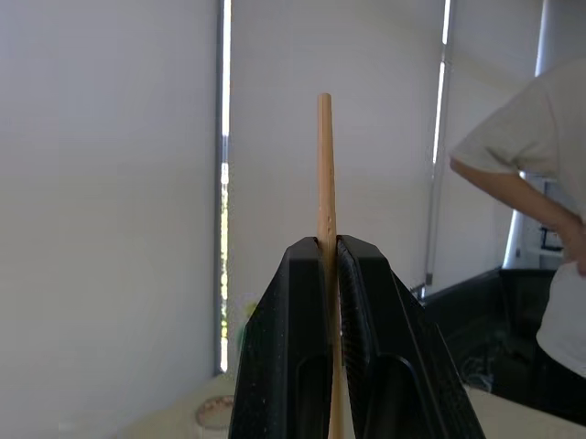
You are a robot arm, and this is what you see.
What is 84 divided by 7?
84 divided by 7 is 12.
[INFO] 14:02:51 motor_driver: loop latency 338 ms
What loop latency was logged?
338 ms
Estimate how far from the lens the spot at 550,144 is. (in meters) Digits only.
0.773
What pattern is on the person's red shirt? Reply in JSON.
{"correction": "The person's shirt is white, not red, and no pattern is visible on it."}
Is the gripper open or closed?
Closed on a stick
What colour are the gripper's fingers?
The gripper's fingers are black.
